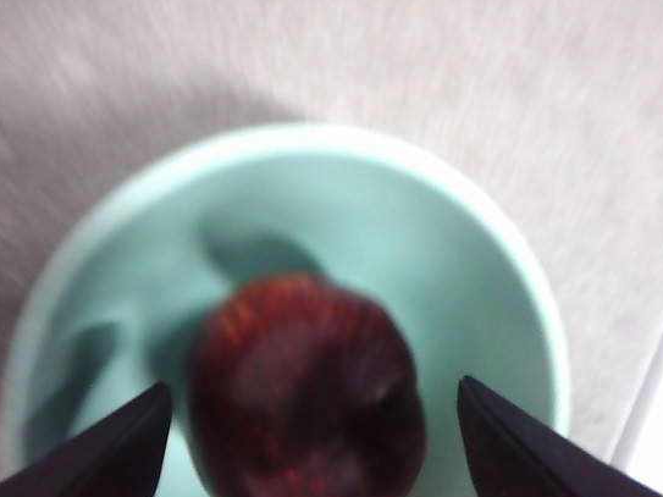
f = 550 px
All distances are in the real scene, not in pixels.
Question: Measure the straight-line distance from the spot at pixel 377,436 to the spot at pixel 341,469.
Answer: 9 mm

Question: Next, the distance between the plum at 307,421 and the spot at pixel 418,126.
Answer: 112 mm

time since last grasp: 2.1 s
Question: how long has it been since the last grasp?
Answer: 2.1 s

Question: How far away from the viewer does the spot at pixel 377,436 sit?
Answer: 107 mm

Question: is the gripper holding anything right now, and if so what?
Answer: no, nothing yet

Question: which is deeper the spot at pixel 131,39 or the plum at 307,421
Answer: the spot at pixel 131,39

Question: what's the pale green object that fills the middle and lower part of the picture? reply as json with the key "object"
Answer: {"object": "bowl"}

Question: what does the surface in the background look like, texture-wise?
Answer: it's greyish with a blurry, mottled look.

